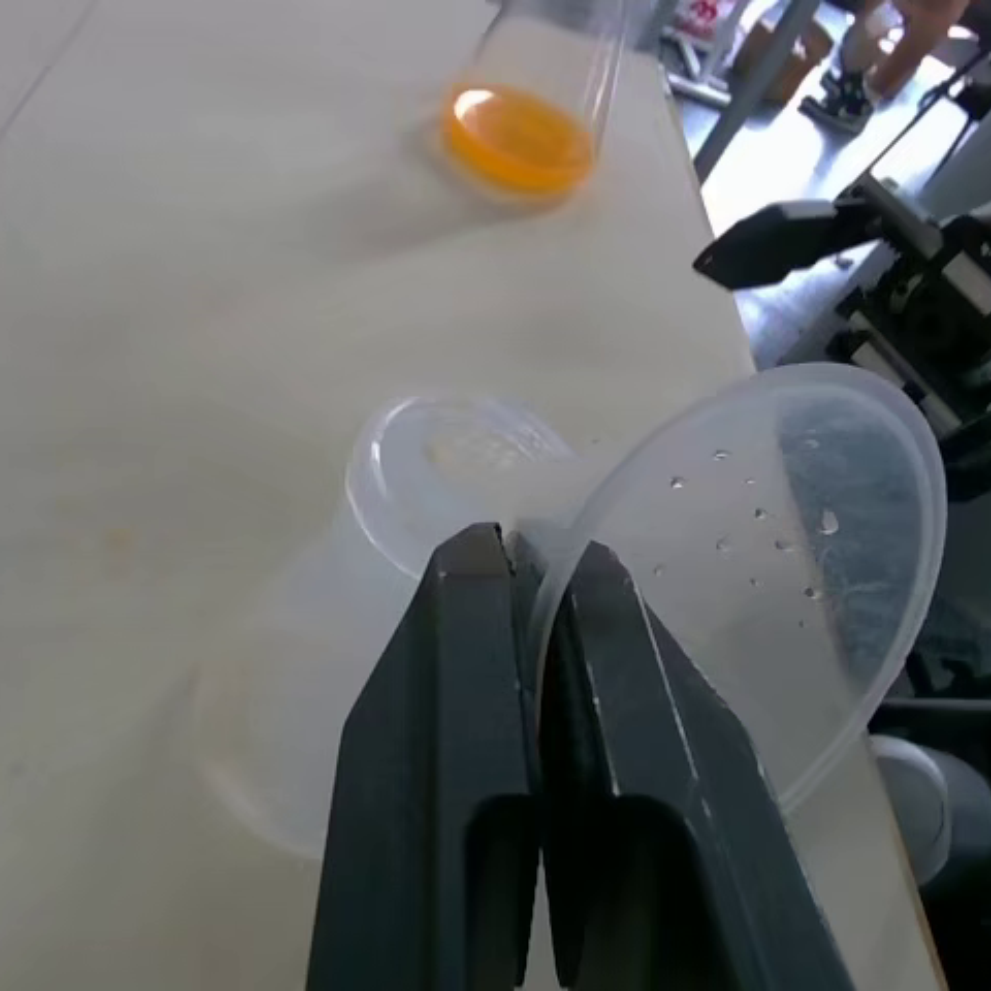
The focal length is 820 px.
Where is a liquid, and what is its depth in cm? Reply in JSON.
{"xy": [508, 135], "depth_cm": 45.0}
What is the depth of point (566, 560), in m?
0.077
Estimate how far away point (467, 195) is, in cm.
42.9
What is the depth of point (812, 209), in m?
0.245
